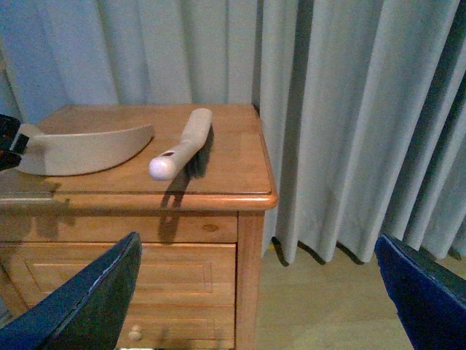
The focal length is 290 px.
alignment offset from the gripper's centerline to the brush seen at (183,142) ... Left by 2.8 inches and down by 2.8 inches.
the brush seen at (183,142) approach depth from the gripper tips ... 10.1 inches.
